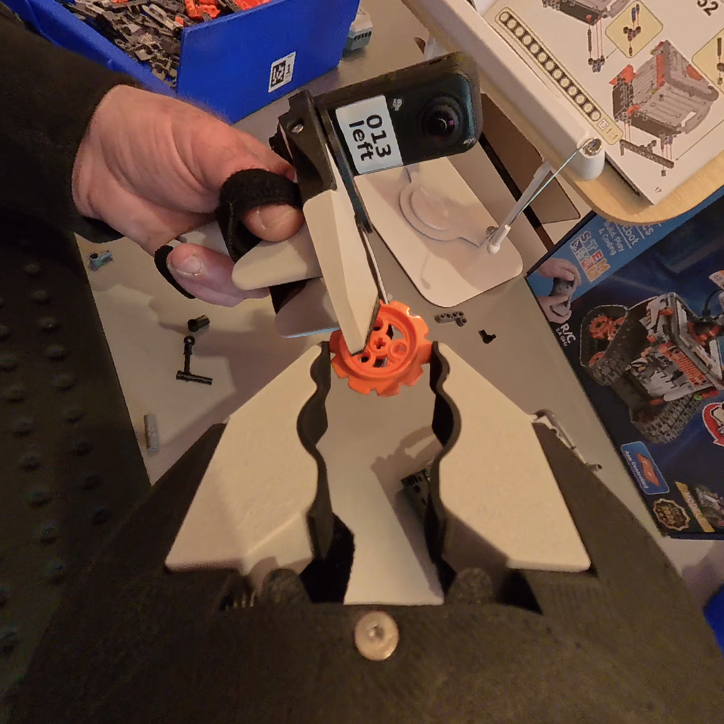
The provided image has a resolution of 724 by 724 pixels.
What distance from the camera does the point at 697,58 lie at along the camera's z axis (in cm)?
24.0

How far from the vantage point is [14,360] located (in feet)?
0.782

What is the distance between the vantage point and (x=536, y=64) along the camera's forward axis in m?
0.266

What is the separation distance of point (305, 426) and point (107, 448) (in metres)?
0.204

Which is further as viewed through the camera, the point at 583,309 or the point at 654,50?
the point at 583,309

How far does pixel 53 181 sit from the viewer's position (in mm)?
189

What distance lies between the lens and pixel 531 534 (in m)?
0.063

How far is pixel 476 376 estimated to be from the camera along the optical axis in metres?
0.108

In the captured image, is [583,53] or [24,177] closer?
[24,177]

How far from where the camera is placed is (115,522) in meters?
0.217

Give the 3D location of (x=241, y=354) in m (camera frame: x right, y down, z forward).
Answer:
(-0.096, -0.003, 0.303)

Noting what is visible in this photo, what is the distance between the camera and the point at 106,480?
225 millimetres

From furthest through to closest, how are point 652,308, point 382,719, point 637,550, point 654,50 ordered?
1. point 652,308
2. point 654,50
3. point 637,550
4. point 382,719

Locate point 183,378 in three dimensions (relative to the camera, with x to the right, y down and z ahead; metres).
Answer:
(-0.130, 0.014, 0.278)

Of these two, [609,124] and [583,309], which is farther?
[583,309]

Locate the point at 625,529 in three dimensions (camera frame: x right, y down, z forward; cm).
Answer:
(4.8, 3.1, 6.3)

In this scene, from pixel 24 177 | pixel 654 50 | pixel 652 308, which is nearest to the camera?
pixel 24 177

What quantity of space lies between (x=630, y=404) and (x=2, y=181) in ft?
1.600

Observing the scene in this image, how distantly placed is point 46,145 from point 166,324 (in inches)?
5.34

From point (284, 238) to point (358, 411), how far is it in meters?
0.180

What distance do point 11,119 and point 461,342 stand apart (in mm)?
336

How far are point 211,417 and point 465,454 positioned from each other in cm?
23.7

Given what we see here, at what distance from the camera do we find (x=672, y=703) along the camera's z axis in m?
0.042
